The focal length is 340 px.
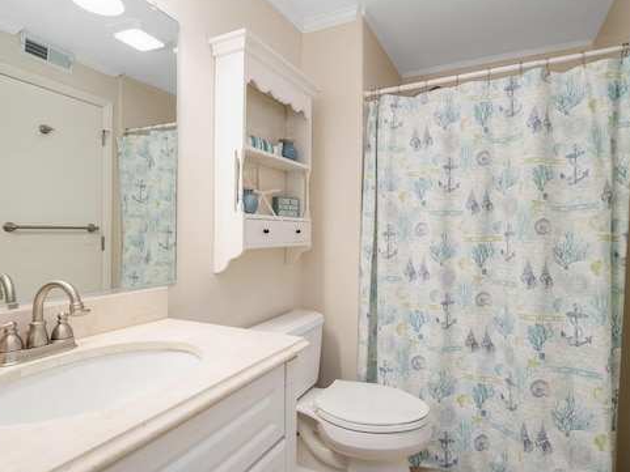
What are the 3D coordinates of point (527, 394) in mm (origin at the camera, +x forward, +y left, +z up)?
(1448, -933, -692)

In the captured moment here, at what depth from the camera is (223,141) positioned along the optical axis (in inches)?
54.8

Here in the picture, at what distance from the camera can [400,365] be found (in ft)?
5.70

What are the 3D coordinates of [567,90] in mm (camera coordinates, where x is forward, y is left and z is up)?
(1410, -1113, 639)

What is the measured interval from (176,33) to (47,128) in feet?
1.95

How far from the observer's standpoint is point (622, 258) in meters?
1.32

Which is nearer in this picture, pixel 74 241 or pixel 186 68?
pixel 74 241

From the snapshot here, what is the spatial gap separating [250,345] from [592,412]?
4.72ft

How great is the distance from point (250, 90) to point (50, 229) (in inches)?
40.3

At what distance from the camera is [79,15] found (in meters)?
1.01

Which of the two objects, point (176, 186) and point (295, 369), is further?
point (176, 186)

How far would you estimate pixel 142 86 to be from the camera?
3.85ft

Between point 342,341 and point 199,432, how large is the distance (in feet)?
4.41

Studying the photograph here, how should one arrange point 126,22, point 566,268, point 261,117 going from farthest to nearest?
point 261,117, point 566,268, point 126,22

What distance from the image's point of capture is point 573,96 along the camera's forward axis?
1.40 meters

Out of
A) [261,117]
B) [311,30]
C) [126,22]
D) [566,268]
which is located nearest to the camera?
[126,22]

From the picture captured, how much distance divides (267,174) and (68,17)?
92 cm

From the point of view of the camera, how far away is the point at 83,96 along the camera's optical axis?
1.01m

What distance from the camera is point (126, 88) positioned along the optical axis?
3.70ft

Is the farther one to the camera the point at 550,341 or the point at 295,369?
the point at 550,341

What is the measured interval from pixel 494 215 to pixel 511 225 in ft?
0.29

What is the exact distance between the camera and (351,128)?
187 centimetres

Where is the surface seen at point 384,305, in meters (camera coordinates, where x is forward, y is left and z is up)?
(1.76, -0.37, -0.36)
